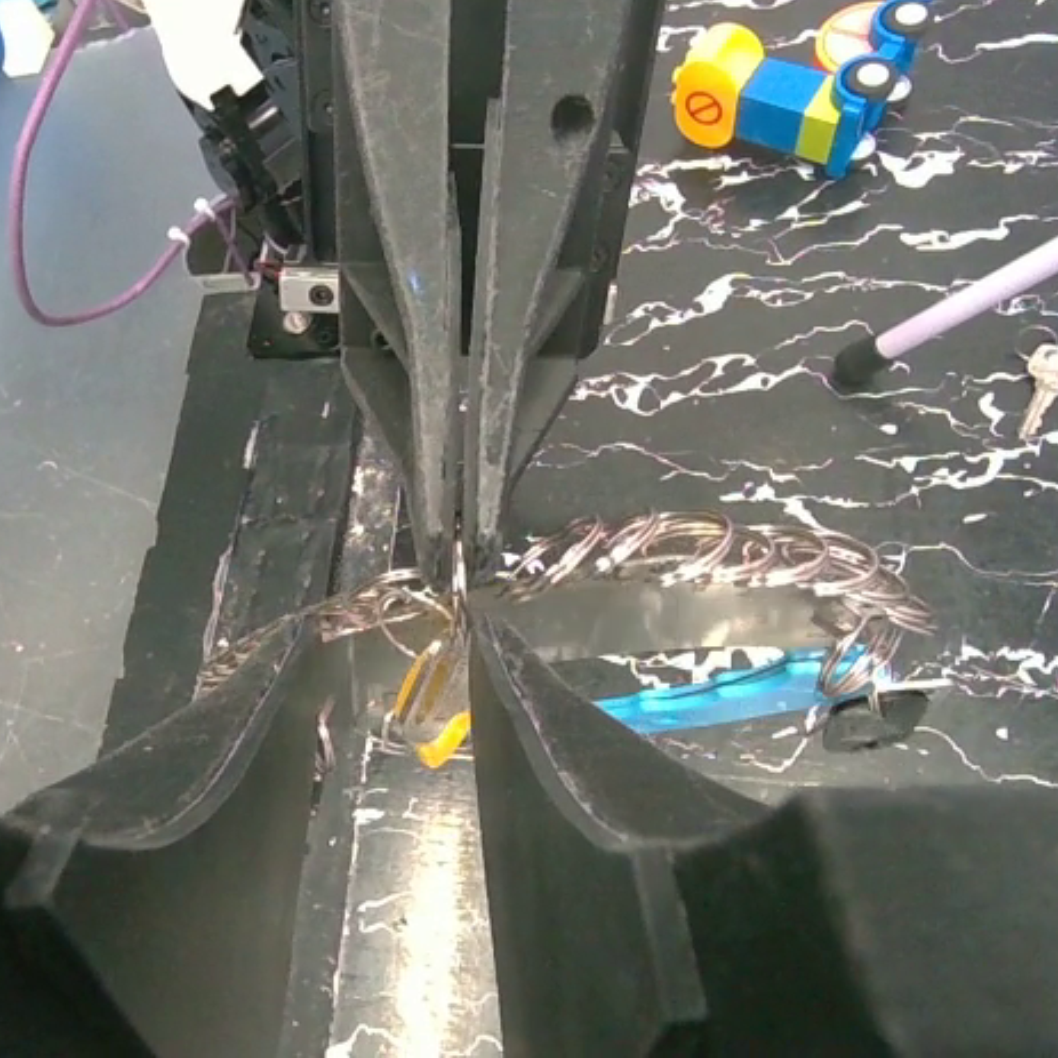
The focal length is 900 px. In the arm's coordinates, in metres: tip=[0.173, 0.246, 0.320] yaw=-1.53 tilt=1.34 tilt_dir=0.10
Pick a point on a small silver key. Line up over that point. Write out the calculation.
Small silver key: at (1056, 378)
Spot straight below the gripper: (561, 849)
Error right in the image ≈ 0.263 m
Error up in the image ≈ 0.210 m
Image right, in the arm's axes = (cos(yaw), sin(yaw)) = (cos(-1.53), sin(-1.53)) = (0.041, -0.999)
Image up, in the arm's axes = (-sin(yaw), cos(yaw)) = (0.999, 0.041)
Move = error right × image right + error up × image up = 0.263 × (0.041, -0.999) + 0.210 × (0.999, 0.041) = (0.221, -0.254) m
Goal = tip + move = (0.173, 0.246) + (0.221, -0.254) = (0.394, -0.008) m
Length of the move = √(0.221² + (-0.254)²) = 0.337 m
Lined up to begin with (within 0.02 m)? 0.337 ≥ 0.02, so no
